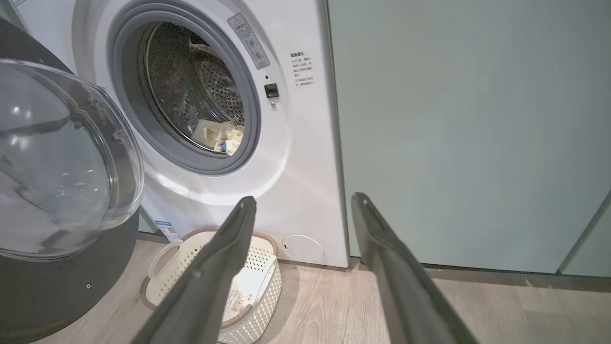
1. Ranking the spot at x=466, y=146 and the spot at x=138, y=75 by distance from the camera, which comes out farther?
the spot at x=138, y=75
2. Is the spot at x=505, y=285 nearer the camera than the spot at x=134, y=39, or is it the reverse?
the spot at x=134, y=39
3. How far is the spot at x=282, y=260 from where the picture was taken?
67.7 cm
